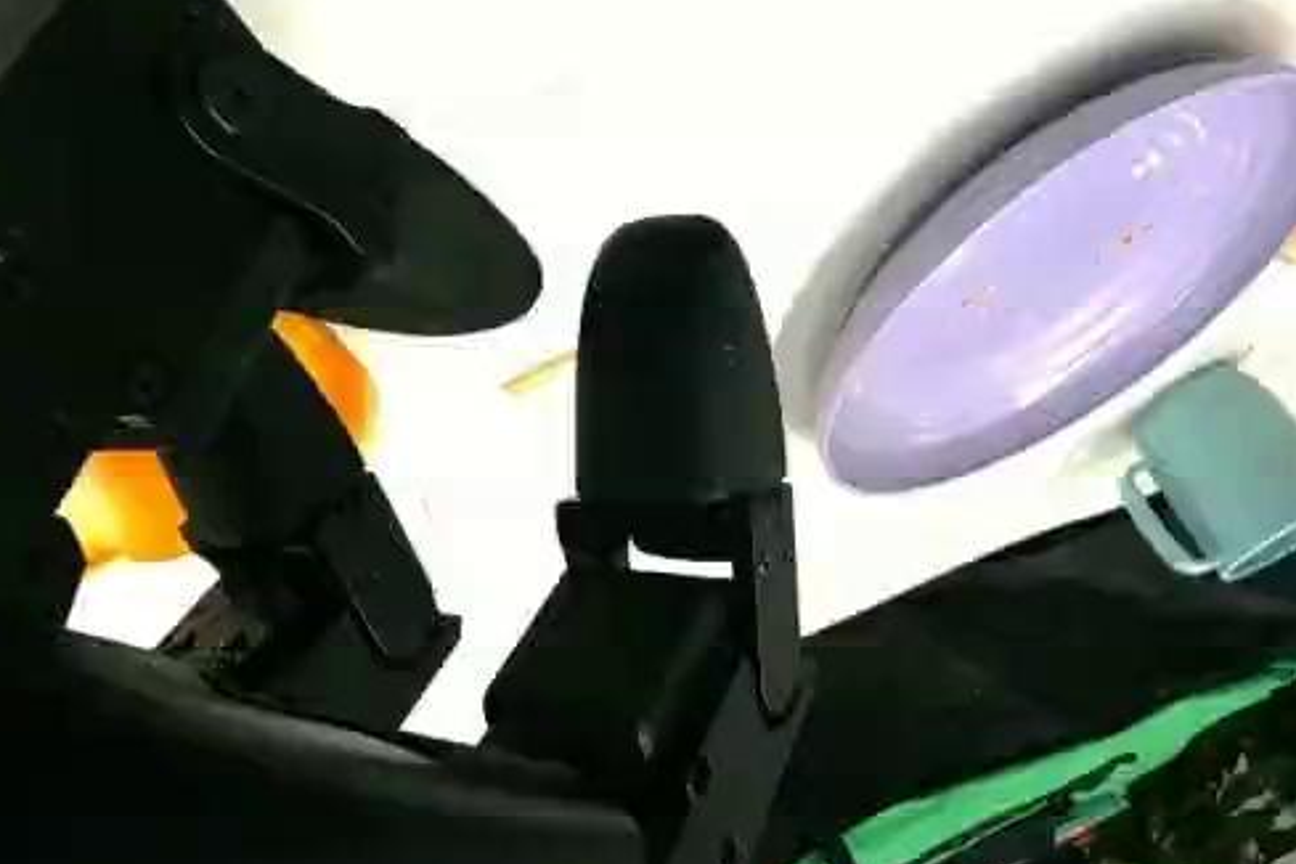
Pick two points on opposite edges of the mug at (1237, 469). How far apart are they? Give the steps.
Physical span ≈ 9.1 cm
Opposite edges: (1153, 544), (1294, 420)
Apparent span = √((1294 - 1153)² + (544 - 420)²) = 188 px
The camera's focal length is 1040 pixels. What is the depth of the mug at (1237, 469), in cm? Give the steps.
Distance = focal length × physical span / apparent span = 1040 × 9.1 / 188 = 50.3 cm
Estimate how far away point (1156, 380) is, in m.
0.52
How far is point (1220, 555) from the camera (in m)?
0.53
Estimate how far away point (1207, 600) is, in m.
1.08
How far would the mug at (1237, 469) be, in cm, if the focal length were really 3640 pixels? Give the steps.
Distance = focal length × physical span / apparent span = 3640 × 9.1 / 188 = 176.2 cm
